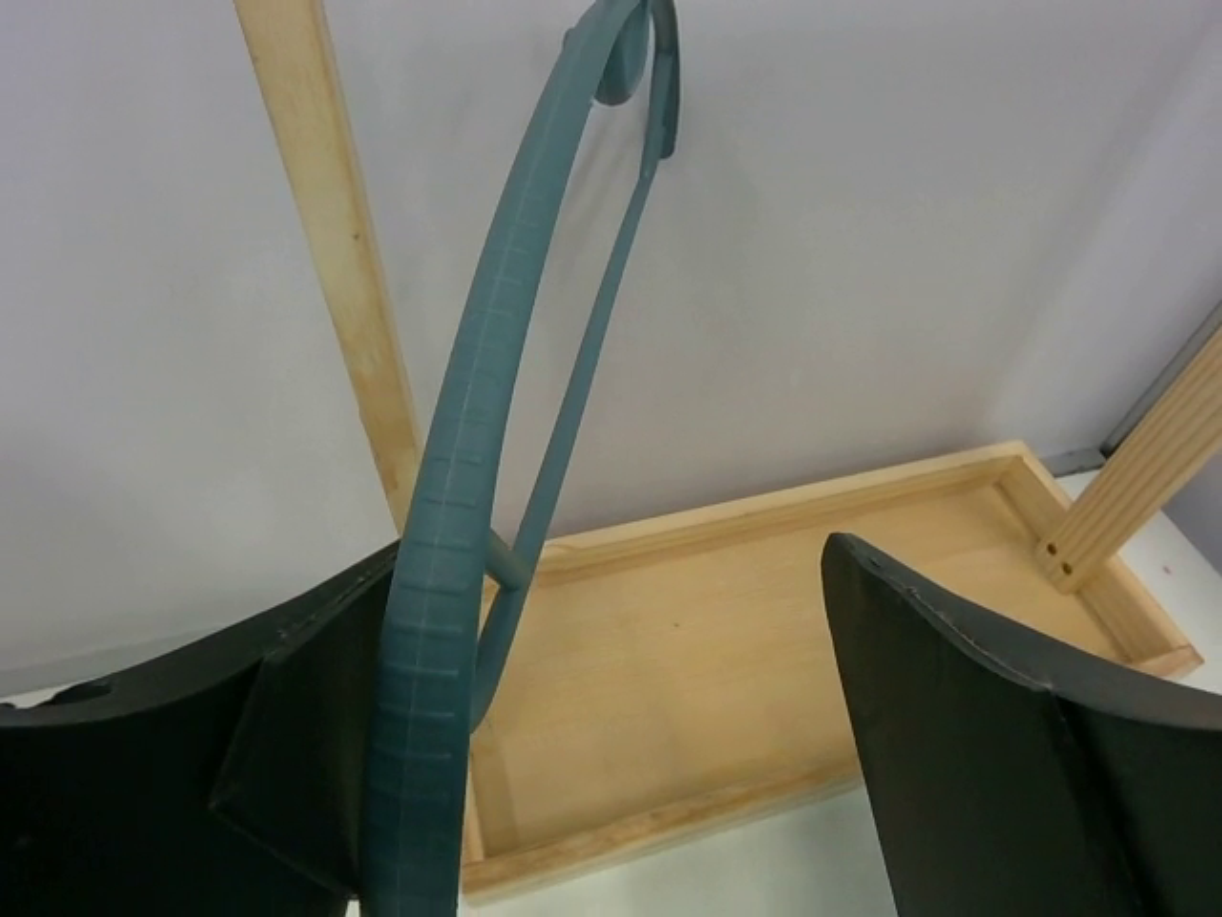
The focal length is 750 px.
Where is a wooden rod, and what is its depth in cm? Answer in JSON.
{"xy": [287, 33], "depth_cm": 17.4}
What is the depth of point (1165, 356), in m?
0.706
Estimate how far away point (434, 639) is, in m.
0.092
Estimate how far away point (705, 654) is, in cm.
60.1
